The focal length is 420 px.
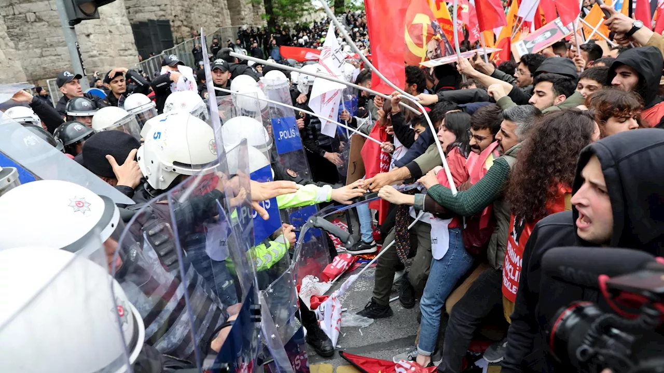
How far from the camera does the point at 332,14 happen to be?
270 cm

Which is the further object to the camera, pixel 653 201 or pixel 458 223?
pixel 458 223

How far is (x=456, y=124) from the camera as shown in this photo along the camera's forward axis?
3.24 meters

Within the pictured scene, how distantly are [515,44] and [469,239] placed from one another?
4.28m

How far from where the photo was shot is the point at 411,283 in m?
3.38

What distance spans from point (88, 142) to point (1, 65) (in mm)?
11294

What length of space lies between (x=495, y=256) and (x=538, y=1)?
415 cm

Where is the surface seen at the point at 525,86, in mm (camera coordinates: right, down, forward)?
(2409, -1242, 5273)

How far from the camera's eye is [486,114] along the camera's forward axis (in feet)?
9.73

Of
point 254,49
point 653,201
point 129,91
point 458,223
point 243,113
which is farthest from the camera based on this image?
point 254,49

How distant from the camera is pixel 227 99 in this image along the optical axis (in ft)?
14.4

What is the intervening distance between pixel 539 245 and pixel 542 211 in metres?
0.53

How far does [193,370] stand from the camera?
1.17 meters

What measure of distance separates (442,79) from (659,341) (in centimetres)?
490

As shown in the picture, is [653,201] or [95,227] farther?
[95,227]

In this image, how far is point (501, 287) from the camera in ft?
8.57

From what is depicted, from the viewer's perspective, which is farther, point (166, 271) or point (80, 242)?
point (80, 242)

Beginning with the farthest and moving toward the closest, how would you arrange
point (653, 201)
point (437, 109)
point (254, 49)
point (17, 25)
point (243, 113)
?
point (254, 49) → point (17, 25) → point (243, 113) → point (437, 109) → point (653, 201)

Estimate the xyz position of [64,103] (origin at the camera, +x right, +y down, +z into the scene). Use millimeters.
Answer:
(-5133, -1588, 8141)

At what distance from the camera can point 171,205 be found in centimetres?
107

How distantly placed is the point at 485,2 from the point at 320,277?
356 centimetres

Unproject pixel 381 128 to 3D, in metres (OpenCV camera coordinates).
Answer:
(0.52, -0.61, 4.45)

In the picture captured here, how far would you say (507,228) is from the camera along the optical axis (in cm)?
260
